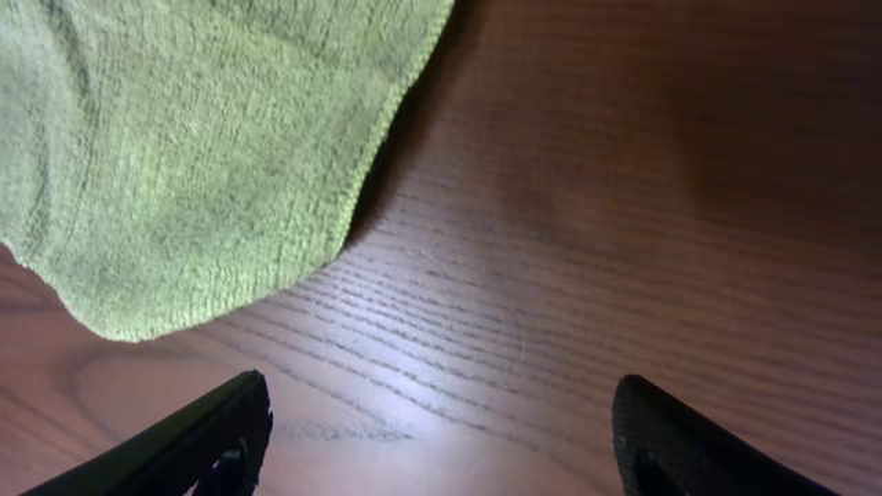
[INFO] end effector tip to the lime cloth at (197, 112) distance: 6.1 inches.
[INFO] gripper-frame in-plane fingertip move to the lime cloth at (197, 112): Left: 3.8 inches, up: 1.8 inches.
